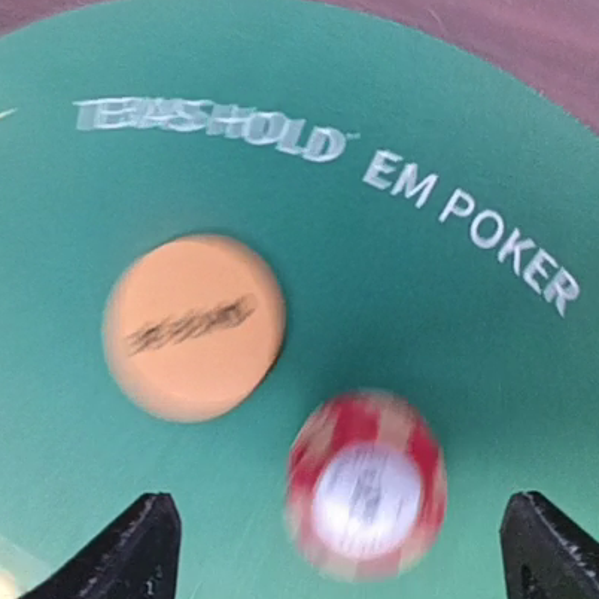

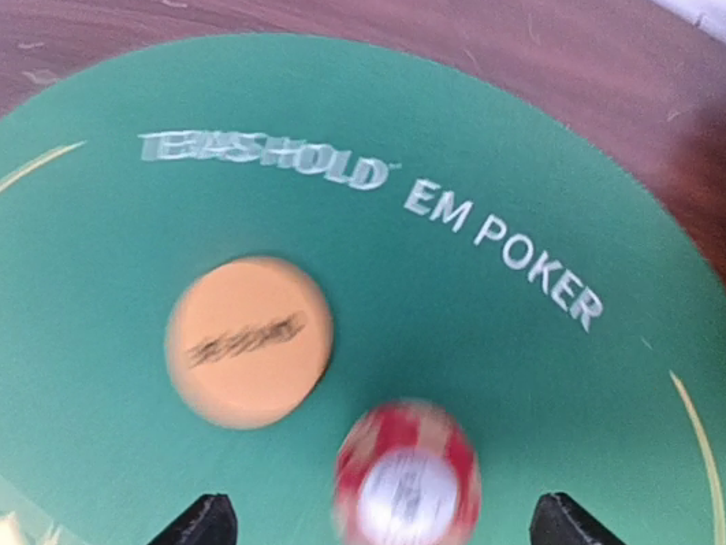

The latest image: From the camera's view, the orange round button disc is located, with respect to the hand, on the left.
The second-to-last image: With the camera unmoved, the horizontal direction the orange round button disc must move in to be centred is right.
